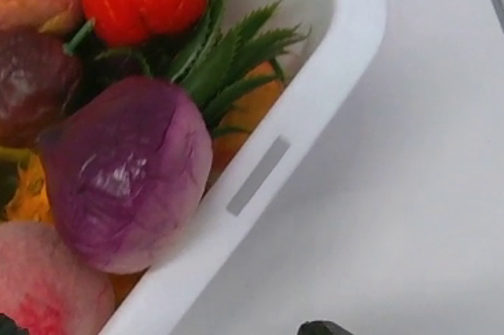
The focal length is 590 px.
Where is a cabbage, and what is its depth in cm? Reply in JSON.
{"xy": [127, 155], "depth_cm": 20.0}
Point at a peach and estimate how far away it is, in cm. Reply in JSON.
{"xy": [13, 272], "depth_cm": 22.0}
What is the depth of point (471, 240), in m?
0.37
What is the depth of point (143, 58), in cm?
27.7
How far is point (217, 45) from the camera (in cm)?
26.2
